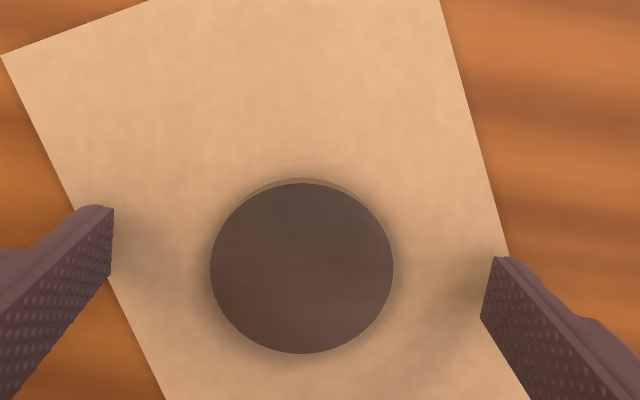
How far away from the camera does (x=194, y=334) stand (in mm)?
225

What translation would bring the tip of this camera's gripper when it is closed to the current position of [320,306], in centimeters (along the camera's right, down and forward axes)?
(0.6, 1.6, 0.7)

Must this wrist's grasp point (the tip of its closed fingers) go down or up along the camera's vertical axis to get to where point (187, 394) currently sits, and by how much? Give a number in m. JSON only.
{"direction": "down", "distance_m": 0.052}

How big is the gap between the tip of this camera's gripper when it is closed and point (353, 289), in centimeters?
2.1

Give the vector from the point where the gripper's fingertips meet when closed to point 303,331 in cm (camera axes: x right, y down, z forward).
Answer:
(0.0, 2.5, 1.0)

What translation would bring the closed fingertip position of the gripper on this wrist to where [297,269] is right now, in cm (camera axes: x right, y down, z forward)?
(-0.2, 0.2, 0.3)

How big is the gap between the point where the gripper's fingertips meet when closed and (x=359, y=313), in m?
0.03

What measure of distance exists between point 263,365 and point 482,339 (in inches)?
3.29

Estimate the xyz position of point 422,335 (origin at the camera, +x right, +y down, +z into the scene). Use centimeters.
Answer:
(3.9, 5.1, 22.8)

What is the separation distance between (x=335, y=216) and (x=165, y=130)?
6.4 centimetres

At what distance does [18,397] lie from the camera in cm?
23.2

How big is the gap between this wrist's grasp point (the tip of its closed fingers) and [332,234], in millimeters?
14

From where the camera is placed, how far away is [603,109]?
0.21 metres

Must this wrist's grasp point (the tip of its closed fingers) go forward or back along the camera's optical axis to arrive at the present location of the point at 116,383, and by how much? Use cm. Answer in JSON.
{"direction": "forward", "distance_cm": 2.4}

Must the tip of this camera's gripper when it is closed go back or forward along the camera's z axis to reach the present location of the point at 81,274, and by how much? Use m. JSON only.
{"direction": "back", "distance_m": 0.036}

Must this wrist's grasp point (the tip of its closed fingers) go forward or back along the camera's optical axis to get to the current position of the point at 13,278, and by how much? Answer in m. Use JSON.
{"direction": "back", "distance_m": 0.069}

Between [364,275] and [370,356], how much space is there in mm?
38

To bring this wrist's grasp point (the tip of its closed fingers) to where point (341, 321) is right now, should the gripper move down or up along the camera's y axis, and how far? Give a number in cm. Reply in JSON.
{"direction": "down", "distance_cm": 2.1}

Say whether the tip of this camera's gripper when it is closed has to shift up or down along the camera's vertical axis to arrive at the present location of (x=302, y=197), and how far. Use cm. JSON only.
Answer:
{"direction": "up", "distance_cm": 2.3}

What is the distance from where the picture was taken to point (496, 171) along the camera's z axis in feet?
0.70
